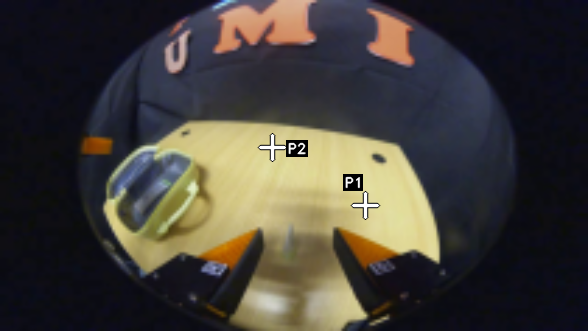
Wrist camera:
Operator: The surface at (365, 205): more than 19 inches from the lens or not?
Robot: No
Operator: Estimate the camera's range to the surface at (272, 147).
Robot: 17.7 inches
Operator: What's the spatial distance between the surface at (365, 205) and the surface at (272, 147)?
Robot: 12.6 inches
